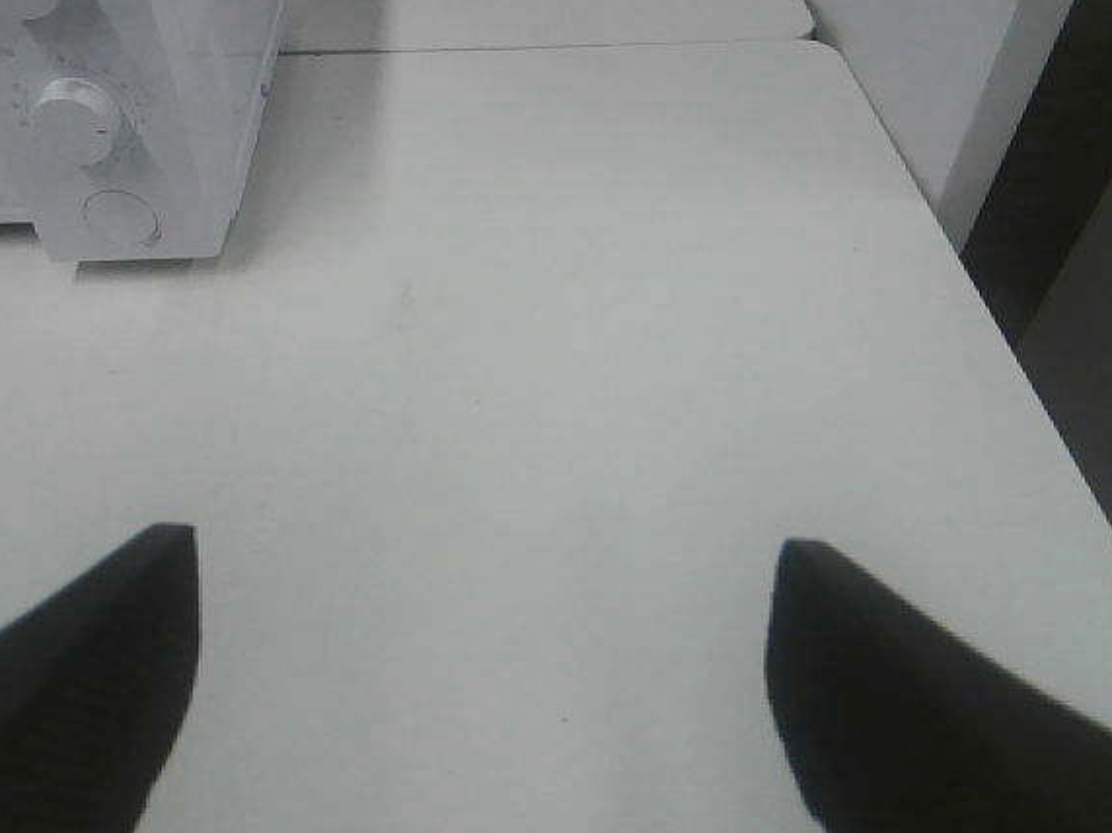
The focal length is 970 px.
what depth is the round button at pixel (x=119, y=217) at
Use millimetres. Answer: About 500 millimetres.
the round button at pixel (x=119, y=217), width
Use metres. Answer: About 0.036 metres.
